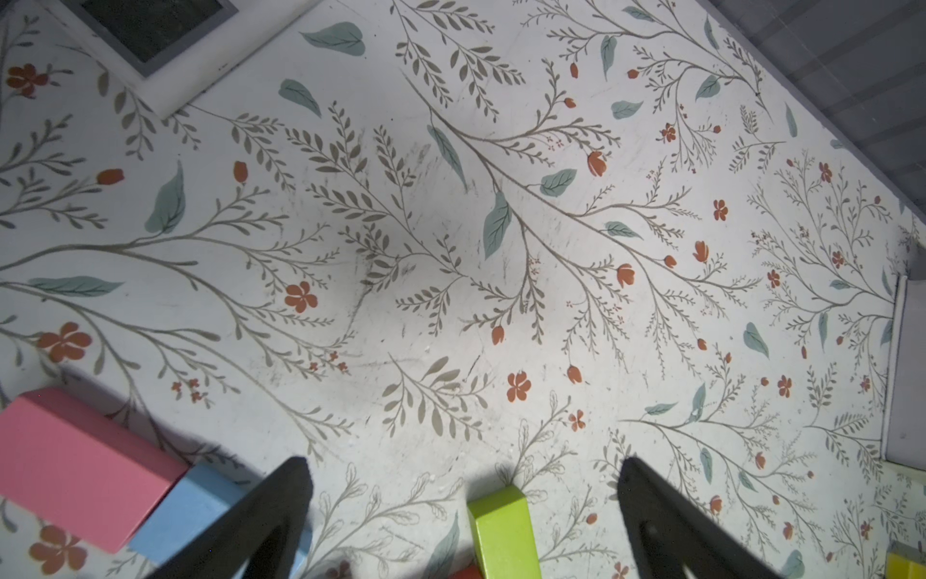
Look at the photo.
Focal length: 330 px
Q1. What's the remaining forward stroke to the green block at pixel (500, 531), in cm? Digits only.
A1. 3

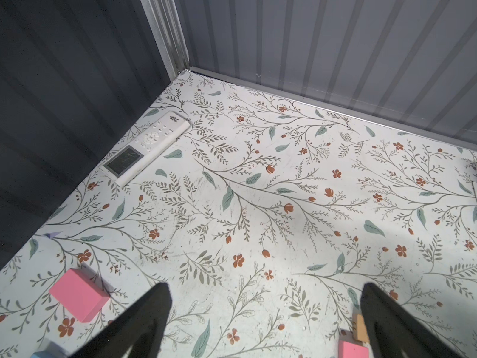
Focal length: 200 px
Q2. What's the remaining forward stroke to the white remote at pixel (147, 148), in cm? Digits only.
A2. 26

